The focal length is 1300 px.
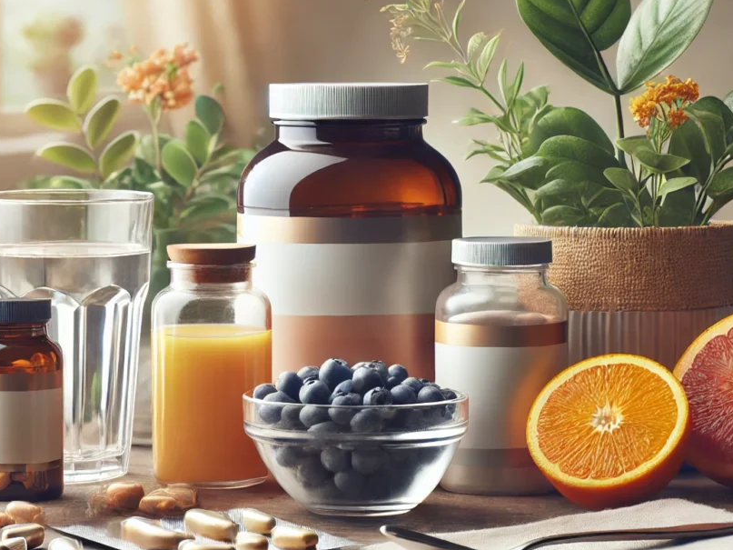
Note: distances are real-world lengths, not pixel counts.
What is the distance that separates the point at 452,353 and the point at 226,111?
1818 millimetres

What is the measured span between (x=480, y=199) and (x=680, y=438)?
170 cm

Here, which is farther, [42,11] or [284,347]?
[42,11]

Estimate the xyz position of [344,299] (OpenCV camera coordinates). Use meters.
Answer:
(-0.02, 0.02, 1.03)

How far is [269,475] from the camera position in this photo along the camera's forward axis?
1.05 metres

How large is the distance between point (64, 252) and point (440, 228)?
306mm

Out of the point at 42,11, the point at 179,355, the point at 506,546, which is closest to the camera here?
the point at 506,546

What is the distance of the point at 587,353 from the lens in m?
1.08

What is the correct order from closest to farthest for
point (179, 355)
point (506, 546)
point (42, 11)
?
point (506, 546) < point (179, 355) < point (42, 11)

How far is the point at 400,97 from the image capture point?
1050mm

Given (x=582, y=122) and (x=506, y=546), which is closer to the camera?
(x=506, y=546)

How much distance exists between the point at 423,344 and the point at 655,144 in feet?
0.80

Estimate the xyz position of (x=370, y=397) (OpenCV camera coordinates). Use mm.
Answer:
(2, 83, 888)

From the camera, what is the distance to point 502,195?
2.60m

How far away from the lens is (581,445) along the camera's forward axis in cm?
98

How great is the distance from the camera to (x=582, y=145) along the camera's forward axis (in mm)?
1071

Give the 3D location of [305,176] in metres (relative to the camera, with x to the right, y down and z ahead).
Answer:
(-0.05, -0.08, 1.04)

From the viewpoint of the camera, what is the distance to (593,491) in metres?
0.96

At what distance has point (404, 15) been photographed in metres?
1.16

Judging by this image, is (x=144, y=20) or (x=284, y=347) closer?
(x=284, y=347)

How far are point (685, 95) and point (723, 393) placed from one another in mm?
234

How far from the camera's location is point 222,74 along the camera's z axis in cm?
272

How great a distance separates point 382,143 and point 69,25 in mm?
1782
